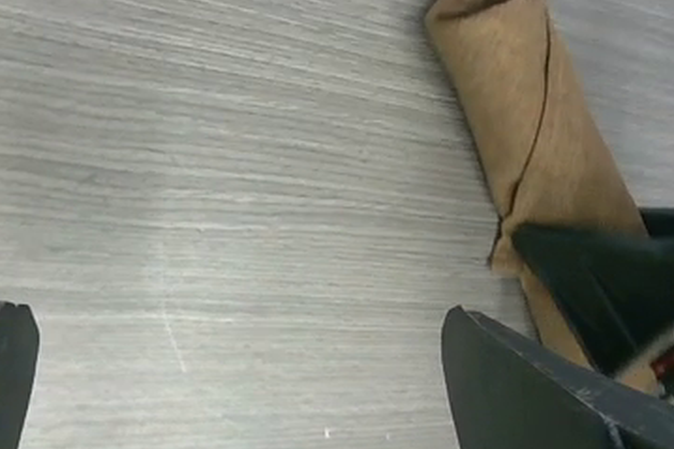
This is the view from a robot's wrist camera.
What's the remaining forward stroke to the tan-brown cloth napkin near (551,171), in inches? approximately 5.7 in
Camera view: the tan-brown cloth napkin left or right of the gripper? right
